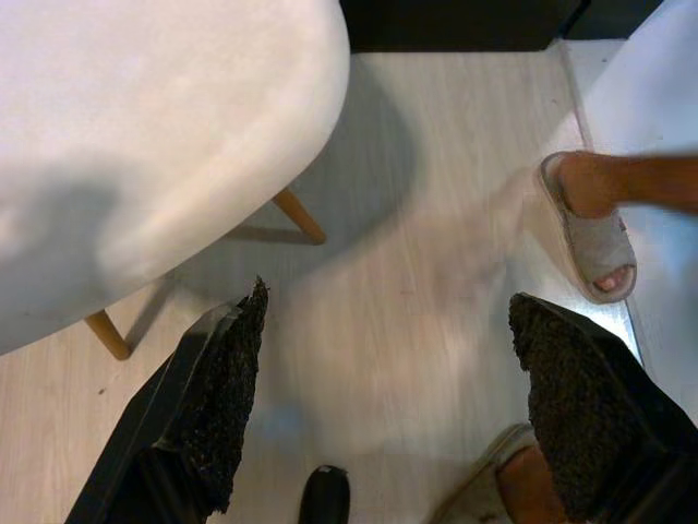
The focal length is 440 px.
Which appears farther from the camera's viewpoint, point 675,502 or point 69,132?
point 69,132

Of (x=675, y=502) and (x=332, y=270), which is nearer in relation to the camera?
(x=675, y=502)

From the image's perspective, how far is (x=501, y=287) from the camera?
0.711 m

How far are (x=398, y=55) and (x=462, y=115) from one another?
6.38 inches

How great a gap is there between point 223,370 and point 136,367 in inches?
24.81

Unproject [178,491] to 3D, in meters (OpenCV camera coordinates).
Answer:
(-0.027, 0.037, 0.069)

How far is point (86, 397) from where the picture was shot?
62.0 centimetres

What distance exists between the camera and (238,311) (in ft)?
0.308

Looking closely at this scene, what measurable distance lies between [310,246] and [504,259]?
1.042 feet

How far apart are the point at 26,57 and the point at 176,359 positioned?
1.163ft

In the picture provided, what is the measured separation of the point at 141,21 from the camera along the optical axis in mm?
337

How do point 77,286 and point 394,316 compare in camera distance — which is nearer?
point 77,286

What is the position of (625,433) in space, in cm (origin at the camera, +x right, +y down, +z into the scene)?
(4.4, 2.8, 7.0)

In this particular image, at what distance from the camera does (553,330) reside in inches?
3.69

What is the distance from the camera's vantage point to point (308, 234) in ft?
2.151

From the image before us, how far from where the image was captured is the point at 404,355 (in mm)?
675

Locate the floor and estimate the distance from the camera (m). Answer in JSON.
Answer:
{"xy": [436, 218], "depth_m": 0.731}

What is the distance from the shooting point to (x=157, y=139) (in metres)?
0.311
